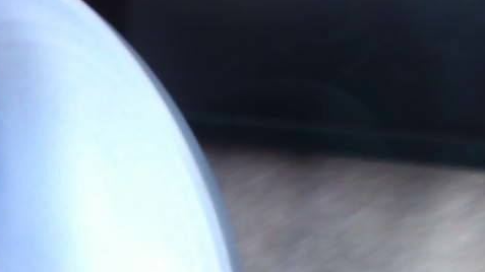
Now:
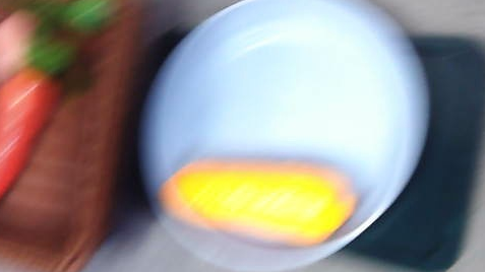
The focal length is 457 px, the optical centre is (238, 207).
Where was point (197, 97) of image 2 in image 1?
out of view
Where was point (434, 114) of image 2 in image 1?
out of view
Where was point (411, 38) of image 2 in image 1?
out of view
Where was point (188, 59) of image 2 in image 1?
out of view
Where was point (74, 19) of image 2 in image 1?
out of view
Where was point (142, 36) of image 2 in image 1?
out of view
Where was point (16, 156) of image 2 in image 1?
out of view
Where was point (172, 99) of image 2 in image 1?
out of view
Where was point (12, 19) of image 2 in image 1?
out of view
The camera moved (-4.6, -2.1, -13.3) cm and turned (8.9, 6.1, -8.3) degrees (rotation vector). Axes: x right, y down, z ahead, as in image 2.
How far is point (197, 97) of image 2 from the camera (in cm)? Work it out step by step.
Same point in image 1: out of view, so can't triangulate
Depth by eye ~ 36.8 cm
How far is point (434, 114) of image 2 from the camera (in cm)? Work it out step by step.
Same point in image 1: out of view, so can't triangulate
Depth by eye ~ 30.8 cm
